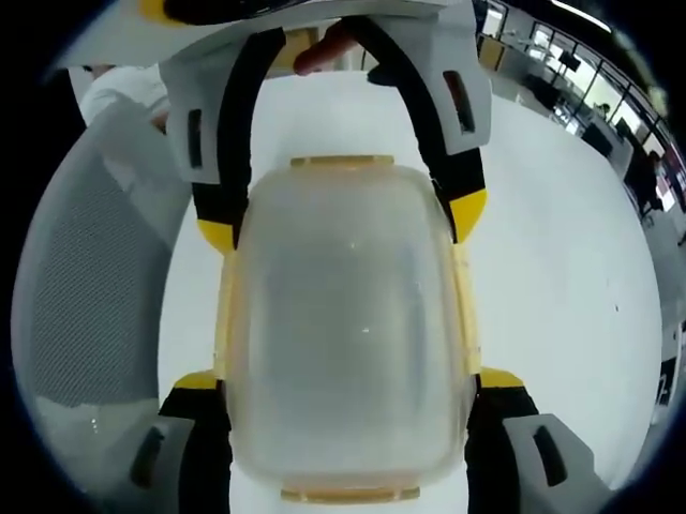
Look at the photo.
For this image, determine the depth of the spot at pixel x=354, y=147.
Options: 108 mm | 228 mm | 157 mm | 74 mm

228 mm

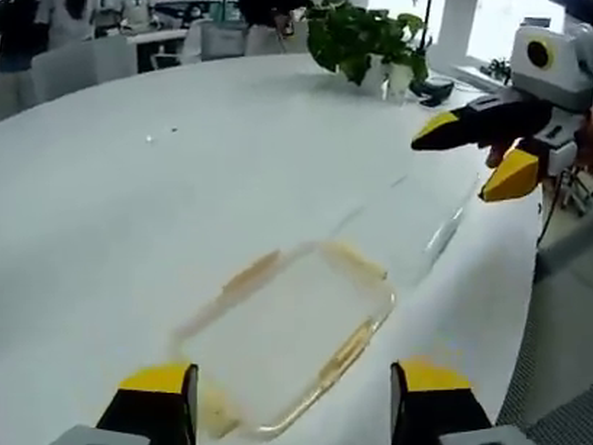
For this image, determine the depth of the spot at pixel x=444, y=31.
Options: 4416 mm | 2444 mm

4416 mm

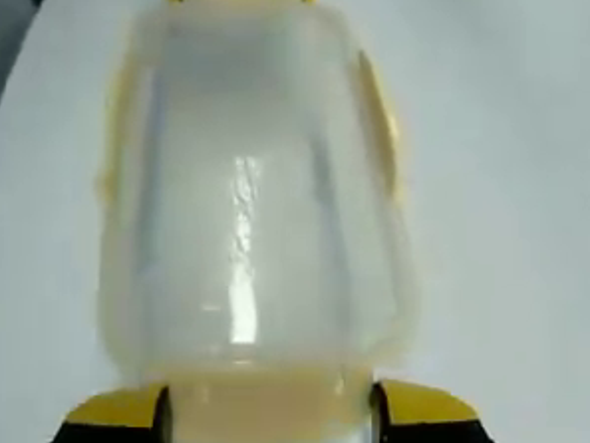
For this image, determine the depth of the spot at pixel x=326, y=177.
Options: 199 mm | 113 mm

199 mm

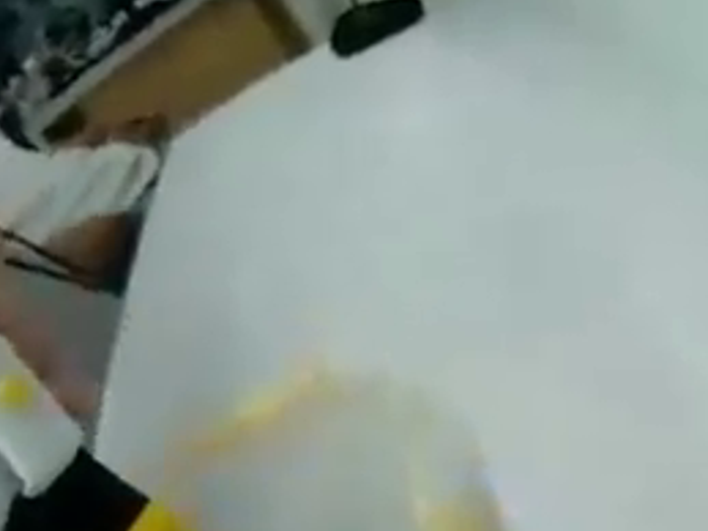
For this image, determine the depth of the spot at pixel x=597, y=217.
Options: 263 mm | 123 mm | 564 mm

263 mm

